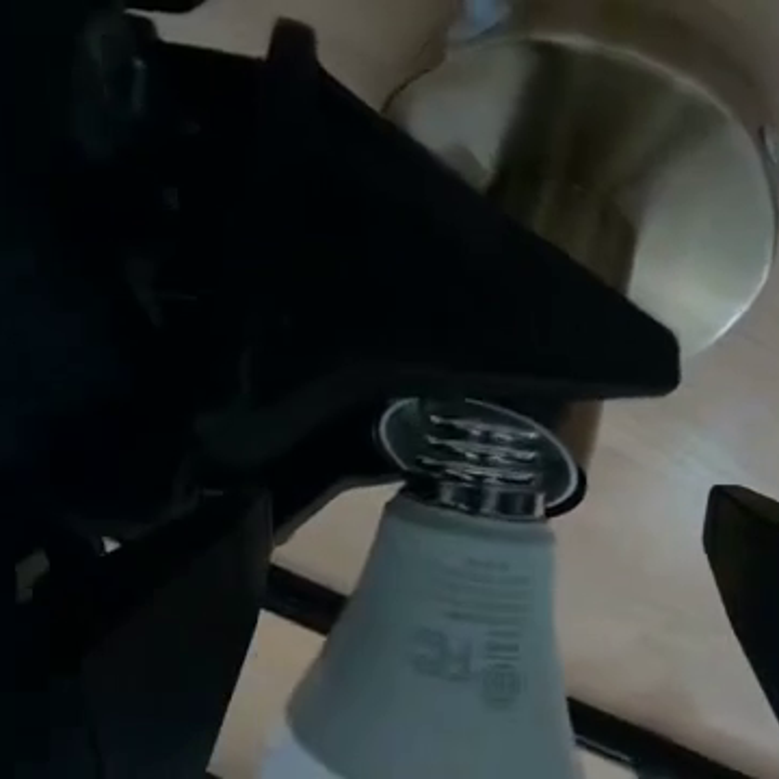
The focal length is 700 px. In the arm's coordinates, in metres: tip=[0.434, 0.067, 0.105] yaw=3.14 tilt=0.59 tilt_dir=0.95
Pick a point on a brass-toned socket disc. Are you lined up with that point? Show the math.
Brass-toned socket disc: at (650, 150)
Spot straight below the gripper: (529, 441)
Offset right in the image ≈ 0.005 m
Offset up in the image ≈ 0.017 m
Image right, in the arm's axes = (cos(yaw), sin(yaw)) = (cos(3.14), sin(3.14)) = (-1.000, 0.002)
Image up, in the arm's axes = (-sin(yaw), cos(yaw)) = (-0.002, -1.000)
Move = offset right × image right + offset up × image up = 0.005 × (-1.000, 0.002) + 0.017 × (-0.002, -1.000) = (-0.005, -0.017) m
Target = tip + move = (0.434, 0.067) + (-0.005, -0.017) = (0.429, 0.050) m
Length of the move = √((-0.005)² + (-0.017)²) = 0.018 m
Lined up (within 0.02 m)? 0.018 < 0.02, so yes
